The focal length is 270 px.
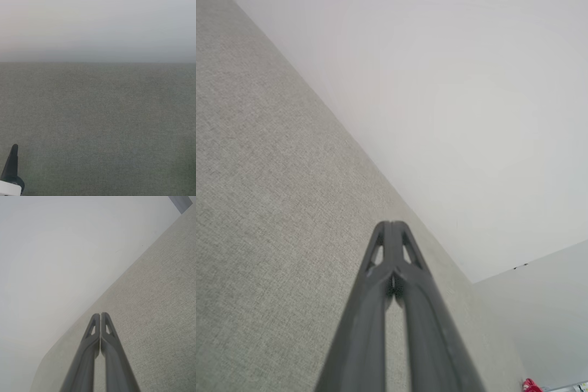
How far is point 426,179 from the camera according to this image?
69.0 centimetres

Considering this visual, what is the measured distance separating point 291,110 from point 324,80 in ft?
0.938

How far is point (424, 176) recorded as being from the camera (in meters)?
0.687

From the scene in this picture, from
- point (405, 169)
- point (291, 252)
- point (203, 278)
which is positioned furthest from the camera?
point (405, 169)

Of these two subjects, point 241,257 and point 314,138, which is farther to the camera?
point 314,138

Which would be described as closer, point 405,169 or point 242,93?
point 242,93

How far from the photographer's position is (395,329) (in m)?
0.279

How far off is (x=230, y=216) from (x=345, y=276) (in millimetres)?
115

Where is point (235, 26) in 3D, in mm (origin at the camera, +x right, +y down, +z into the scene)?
(-202, -219, 327)

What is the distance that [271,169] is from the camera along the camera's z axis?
245 millimetres

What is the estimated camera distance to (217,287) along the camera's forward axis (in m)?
0.165

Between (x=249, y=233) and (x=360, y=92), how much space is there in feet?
1.521

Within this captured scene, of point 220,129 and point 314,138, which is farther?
point 314,138

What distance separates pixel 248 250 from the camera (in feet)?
0.627

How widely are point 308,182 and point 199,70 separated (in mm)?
143

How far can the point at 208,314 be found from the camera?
15.5 centimetres

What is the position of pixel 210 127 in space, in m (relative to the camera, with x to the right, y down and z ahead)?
(-0.150, -0.057, 0.214)

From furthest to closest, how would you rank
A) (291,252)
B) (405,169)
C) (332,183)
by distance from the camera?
1. (405,169)
2. (332,183)
3. (291,252)

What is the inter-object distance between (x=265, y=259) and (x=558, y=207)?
0.733 meters

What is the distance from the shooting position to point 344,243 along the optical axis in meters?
0.277

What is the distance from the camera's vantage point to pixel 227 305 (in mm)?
165

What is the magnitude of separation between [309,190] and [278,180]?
3.5 centimetres

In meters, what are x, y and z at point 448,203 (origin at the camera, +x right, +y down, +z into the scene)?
(0.154, 0.019, 0.727)
